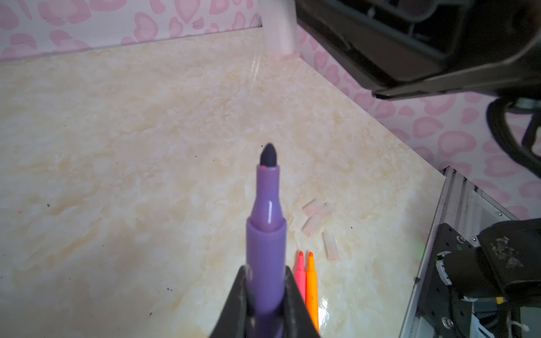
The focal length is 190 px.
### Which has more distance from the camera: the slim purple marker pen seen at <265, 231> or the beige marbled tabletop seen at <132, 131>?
the beige marbled tabletop

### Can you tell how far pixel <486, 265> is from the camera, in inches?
10.7 inches

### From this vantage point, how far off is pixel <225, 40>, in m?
0.551 meters

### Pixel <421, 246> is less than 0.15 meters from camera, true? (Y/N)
N

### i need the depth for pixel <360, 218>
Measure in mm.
346 millimeters

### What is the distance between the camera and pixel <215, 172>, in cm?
31.8 centimeters

